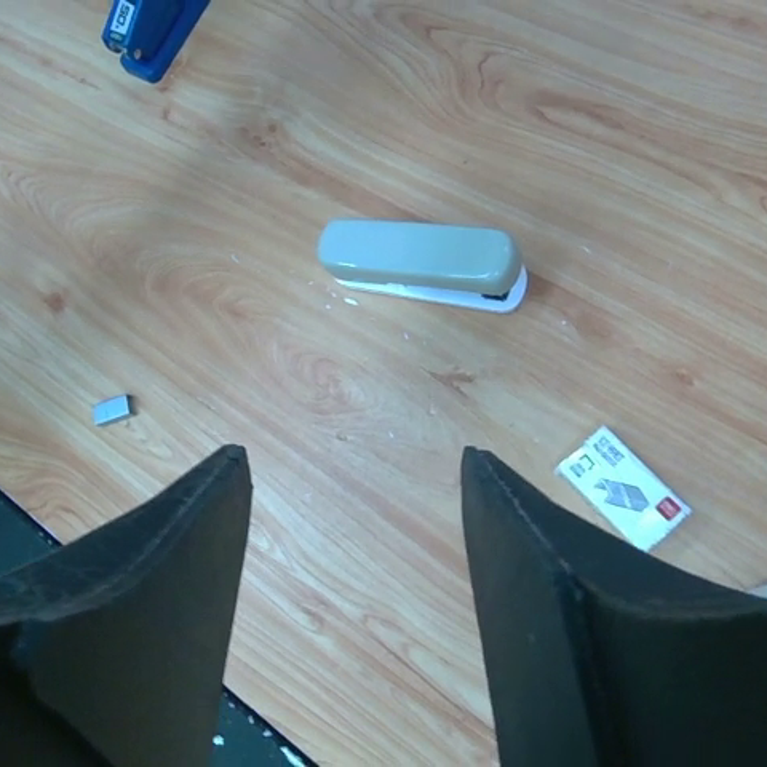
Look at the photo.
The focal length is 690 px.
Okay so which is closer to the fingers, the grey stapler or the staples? Go with the grey stapler.
